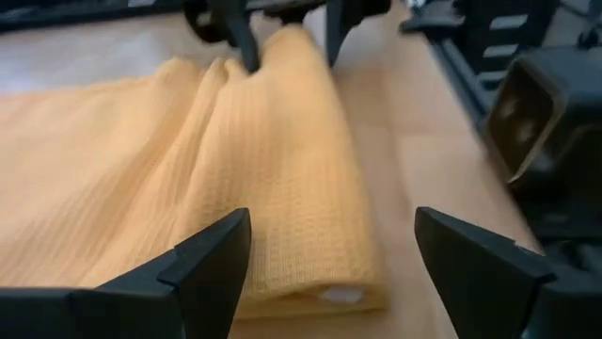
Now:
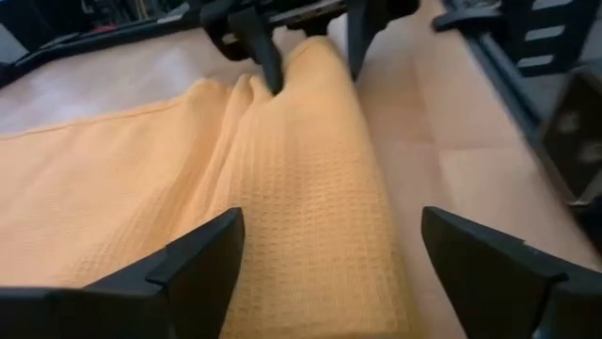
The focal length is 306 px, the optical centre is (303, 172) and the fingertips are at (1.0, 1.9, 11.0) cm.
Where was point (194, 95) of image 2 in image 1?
[165, 74]
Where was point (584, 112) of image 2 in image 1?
[520, 98]
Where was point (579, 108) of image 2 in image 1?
[516, 94]
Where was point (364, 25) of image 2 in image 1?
[341, 21]
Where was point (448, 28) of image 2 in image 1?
[414, 31]
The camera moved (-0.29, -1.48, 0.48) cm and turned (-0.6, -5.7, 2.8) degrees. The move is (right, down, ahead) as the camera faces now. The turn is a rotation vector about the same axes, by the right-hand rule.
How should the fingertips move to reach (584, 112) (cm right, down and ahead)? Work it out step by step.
Same point in image 1: (520, 98)
Lens distortion: small
Without the rotation = (520, 98) rotated by (0.6, 5.7, -2.8) degrees = (566, 76)
Parallax in y = 76 - 112 = -36 px
Pixels from centre = 76 - 172 = -96 px
Depth = (focal length * move down - pixels from centre * move ahead) / parallax = (306 * (-1.48) - (-96) * 0.48) / (-36) = (-452.88 - (-46.08)) / (-36) = -406.8 / (-36) = 11.3 cm
Right of the camera = (x - centre x) * depth / focal length = (584 - 303) * 11.3 / 306 = 10.4 cm
Down from the camera = (y - centre y) * depth / focal length = (112 - 172) * 11.3 / 306 = -2.2 cm
Offset = (right, down, depth) - fingertips = (10.4, -2.2, 11.3) - (1.0, 1.9, 11.0) = (9.4, -4.1, 0.3) cm
Between the fingers? no
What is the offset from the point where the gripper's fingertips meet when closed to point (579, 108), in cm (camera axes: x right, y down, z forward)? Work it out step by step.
Same point in image 1: (516, 94)
Lens distortion: small
Without the rotation = (516, 94) rotated by (0.6, 5.7, -2.8) degrees = (561, 72)
Parallax in y = 72 - 108 = -36 px
Pixels from centre = 72 - 172 = -100 px
Depth = (focal length * move down - pixels from centre * move ahead) / parallax = (306 * (-1.48) - (-100) * 0.48) / (-36) = (-452.88 - (-48)) / (-36) = -404.88 / (-36) = 11.2 cm
Right of the camera ≈ 10.3 cm
Down from the camera ≈ -2.4 cm
Offset = (right, down, depth) - fingertips = (10.3, -2.4, 11.2) - (1.0, 1.9, 11.0) = (9.3, -4.3, 0.2) cm
Between the fingers? no
